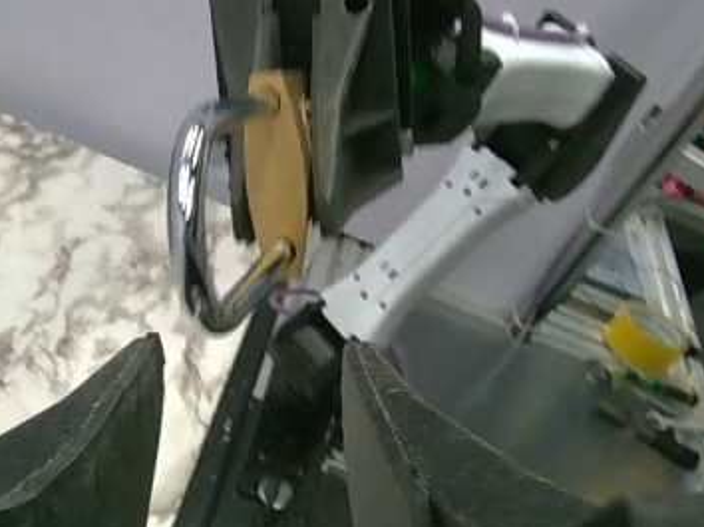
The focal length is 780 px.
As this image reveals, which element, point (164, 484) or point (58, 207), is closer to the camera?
point (164, 484)

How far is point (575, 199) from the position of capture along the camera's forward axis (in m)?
0.901

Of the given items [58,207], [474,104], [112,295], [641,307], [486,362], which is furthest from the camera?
[641,307]

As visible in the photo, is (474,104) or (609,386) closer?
(474,104)

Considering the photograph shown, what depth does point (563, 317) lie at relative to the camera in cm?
106.4

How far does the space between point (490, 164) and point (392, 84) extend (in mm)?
382

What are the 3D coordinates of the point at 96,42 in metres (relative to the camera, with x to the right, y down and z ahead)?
(-0.297, -0.257, 0.882)

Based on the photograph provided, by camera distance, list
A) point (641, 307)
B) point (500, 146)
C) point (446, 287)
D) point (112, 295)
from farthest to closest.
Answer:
point (641, 307) → point (446, 287) → point (112, 295) → point (500, 146)

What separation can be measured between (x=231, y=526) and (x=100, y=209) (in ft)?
1.313

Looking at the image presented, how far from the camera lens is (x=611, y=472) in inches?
35.15

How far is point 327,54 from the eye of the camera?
0.239 metres

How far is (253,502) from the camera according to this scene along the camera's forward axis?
0.692 meters

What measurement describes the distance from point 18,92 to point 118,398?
0.944m

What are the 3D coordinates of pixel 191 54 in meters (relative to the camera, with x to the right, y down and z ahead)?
(-0.183, -0.237, 0.873)

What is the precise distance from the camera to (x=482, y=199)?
2.104 feet

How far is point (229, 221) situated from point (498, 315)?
35.9 centimetres

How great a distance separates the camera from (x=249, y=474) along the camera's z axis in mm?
708

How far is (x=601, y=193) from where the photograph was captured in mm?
884

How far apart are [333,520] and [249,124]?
56.4cm

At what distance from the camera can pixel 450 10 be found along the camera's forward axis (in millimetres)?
376

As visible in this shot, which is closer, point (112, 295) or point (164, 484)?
point (164, 484)

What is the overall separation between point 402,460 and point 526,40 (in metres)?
0.460

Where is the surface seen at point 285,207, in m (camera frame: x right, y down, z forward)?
(-0.019, -0.015, 0.216)
